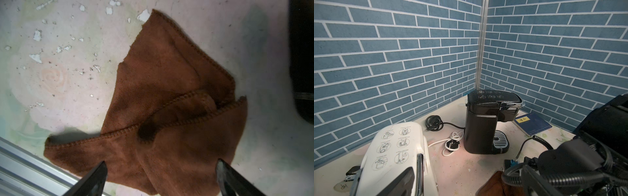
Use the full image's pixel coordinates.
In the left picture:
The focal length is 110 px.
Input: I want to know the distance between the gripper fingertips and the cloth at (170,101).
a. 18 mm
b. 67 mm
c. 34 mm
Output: b
